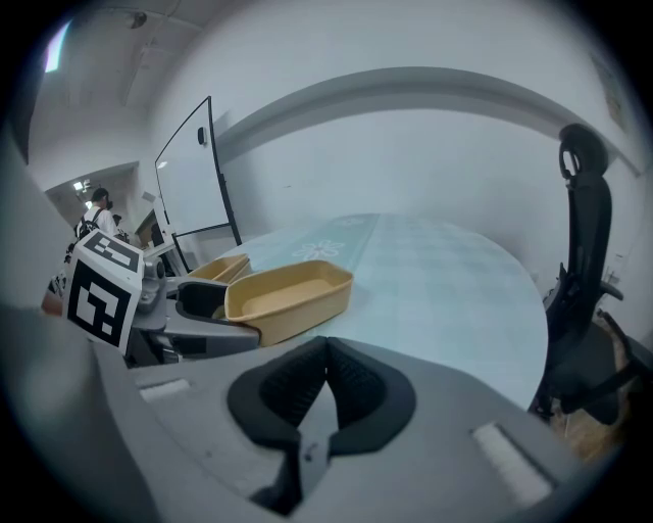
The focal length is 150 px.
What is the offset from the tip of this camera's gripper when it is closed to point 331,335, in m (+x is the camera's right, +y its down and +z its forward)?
(0.012, 0.042, 0.079)

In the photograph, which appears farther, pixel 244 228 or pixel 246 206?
pixel 244 228

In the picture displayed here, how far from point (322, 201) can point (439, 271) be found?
0.831 m

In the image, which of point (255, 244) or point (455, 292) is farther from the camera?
point (255, 244)

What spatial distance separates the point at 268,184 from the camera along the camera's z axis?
1.024 meters

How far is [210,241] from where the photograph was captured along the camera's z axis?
1.593m

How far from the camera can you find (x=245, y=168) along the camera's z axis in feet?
3.356

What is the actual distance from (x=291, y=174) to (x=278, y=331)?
40.73 inches

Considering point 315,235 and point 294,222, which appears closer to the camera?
point 315,235

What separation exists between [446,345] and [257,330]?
213 mm

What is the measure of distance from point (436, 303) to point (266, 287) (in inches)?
10.61

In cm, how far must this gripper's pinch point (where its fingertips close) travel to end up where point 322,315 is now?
9.3

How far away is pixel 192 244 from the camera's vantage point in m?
1.825

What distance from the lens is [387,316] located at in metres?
0.201

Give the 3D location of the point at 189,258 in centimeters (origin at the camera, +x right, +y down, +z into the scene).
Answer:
(-229.3, -3.4, 206.8)

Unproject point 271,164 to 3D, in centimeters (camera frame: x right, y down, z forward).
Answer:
(-38.8, -67.3, 95.0)

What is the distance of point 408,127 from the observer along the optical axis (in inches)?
23.73

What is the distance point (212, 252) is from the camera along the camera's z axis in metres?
1.676

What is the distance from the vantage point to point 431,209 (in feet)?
2.460

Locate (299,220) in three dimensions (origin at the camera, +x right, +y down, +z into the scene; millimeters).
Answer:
(-198, -291, 1071)

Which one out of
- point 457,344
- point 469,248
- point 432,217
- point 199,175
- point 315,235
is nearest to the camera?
point 457,344

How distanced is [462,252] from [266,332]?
451mm

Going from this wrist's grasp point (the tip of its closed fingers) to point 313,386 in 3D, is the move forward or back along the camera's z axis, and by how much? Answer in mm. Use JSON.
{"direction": "back", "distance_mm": 22}

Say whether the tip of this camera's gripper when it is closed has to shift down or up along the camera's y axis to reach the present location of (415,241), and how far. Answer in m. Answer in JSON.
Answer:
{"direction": "up", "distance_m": 0.111}

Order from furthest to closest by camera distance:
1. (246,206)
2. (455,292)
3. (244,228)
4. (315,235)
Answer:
1. (244,228)
2. (246,206)
3. (315,235)
4. (455,292)

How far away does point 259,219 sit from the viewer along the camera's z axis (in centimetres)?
118.6

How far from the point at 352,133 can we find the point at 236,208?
1.112 meters
